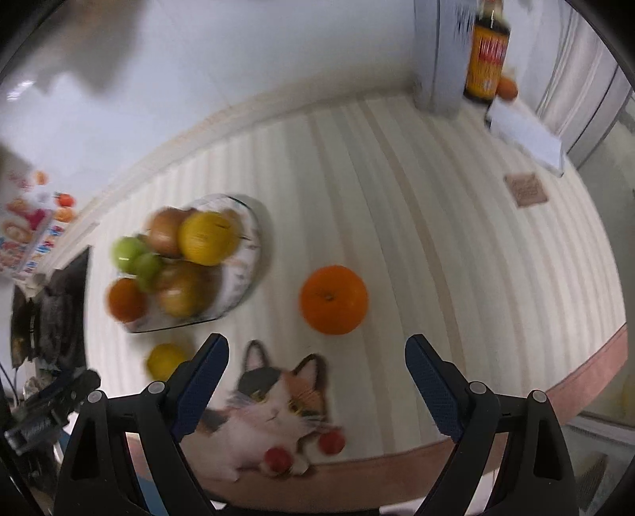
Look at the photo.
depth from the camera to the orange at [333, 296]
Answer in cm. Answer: 20.3 centimeters
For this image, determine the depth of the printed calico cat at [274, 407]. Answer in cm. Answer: 23.2 centimeters
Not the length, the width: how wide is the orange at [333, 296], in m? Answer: 0.060 meters
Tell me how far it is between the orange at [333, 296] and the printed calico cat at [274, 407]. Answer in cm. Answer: 14.2 centimeters
